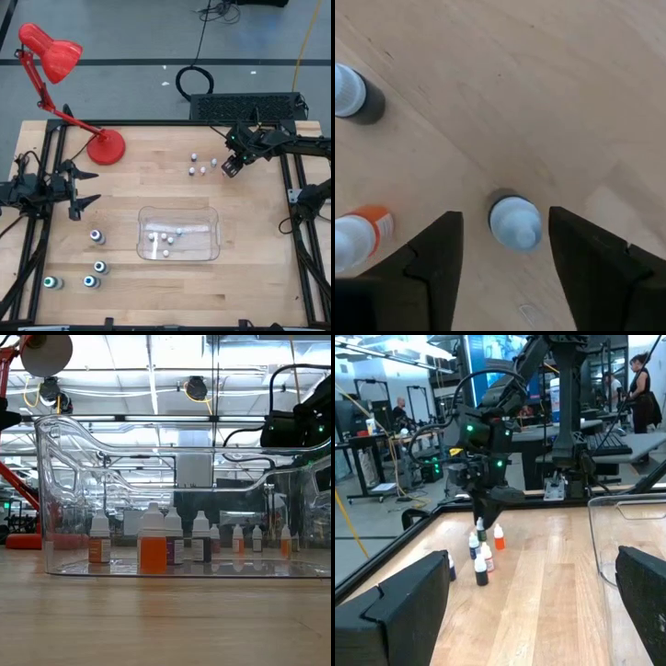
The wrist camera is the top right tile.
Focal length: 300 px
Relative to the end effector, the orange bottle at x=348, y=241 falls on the left.
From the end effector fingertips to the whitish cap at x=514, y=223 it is 2 cm.
